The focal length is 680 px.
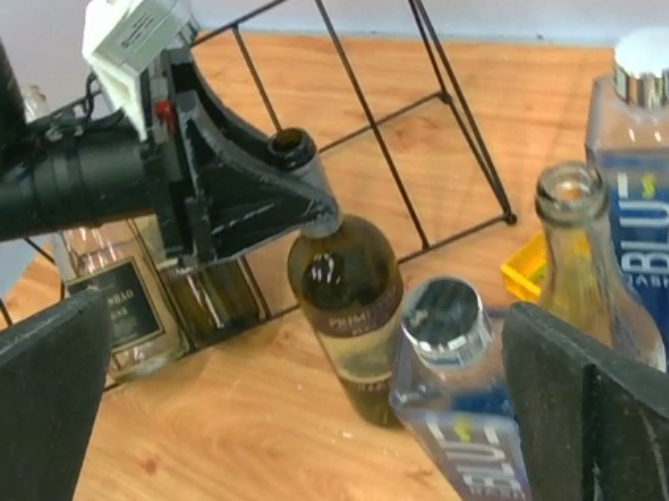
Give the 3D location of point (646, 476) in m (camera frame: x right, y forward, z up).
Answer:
(0.036, 0.080, -0.026)

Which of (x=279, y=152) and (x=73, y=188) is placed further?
(x=279, y=152)

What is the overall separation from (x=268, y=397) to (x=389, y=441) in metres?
0.129

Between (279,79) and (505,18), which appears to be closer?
(505,18)

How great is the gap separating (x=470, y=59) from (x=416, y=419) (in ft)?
1.964

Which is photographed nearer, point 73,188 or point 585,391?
point 585,391

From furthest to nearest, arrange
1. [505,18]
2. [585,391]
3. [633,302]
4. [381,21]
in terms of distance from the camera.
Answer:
1. [381,21]
2. [505,18]
3. [633,302]
4. [585,391]

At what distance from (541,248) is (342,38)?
44.9 cm

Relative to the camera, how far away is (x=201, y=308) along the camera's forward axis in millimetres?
642

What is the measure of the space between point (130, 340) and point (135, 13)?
16.17 inches

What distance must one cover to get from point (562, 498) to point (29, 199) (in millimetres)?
305

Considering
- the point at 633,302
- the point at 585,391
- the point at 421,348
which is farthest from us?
the point at 633,302

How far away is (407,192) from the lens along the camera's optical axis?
2.371 feet

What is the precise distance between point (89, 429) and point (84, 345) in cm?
1.7

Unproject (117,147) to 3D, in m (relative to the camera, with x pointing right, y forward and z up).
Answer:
(-0.110, 0.342, 0.052)

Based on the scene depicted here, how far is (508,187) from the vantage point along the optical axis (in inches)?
26.76

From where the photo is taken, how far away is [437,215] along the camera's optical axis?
27.22 inches

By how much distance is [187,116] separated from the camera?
32.1 cm

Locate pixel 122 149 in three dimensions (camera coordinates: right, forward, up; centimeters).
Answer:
(-10.8, 34.2, 5.2)

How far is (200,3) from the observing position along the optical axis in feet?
3.389

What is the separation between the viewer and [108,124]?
1.132 feet

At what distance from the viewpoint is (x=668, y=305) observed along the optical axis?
0.430 meters

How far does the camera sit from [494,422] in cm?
28.7
